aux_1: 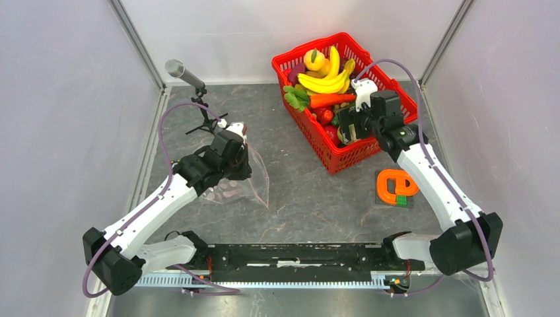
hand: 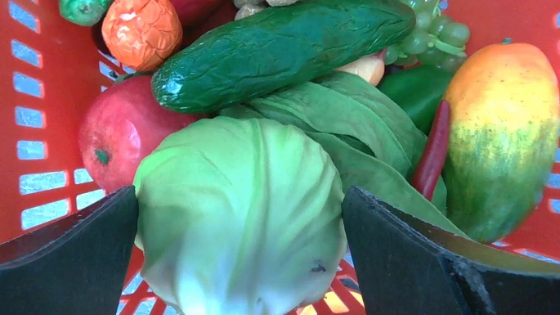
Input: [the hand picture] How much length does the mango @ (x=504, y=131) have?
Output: 11.2 cm
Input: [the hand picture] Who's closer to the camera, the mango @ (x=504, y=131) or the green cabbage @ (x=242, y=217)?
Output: the green cabbage
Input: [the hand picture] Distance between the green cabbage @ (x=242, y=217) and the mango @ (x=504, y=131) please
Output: 15.2 cm
